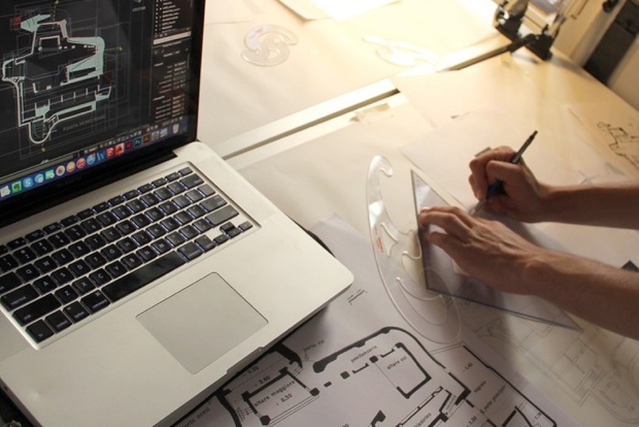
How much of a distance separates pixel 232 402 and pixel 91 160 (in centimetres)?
29

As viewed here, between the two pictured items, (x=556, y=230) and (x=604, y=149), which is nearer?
(x=556, y=230)

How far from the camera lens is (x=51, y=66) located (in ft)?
1.96

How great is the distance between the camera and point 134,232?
0.67 meters

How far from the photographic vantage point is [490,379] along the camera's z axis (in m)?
0.73

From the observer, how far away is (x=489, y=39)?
4.42 feet

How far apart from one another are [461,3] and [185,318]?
3.52ft

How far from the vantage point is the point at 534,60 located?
1.36 metres

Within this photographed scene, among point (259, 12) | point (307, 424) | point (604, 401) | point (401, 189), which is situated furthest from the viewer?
point (259, 12)

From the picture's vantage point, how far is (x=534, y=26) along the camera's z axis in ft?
4.69

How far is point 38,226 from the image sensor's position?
637mm

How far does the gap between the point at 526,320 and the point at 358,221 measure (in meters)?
0.25

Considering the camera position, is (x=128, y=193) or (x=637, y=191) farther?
(x=637, y=191)

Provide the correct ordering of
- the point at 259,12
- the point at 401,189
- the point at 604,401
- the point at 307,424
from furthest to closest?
the point at 259,12 → the point at 401,189 → the point at 604,401 → the point at 307,424

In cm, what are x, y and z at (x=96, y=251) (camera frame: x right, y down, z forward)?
(-21, 4, 64)

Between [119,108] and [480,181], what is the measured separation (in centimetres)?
54

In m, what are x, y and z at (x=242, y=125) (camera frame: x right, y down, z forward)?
(-0.11, -0.13, 0.95)

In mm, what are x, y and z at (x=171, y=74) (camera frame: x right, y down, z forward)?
(-161, -152, 710)

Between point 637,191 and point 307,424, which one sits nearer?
point 307,424

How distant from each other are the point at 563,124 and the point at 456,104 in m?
0.23

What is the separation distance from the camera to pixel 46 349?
0.58m

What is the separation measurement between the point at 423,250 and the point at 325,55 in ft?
1.53

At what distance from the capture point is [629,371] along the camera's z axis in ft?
2.62
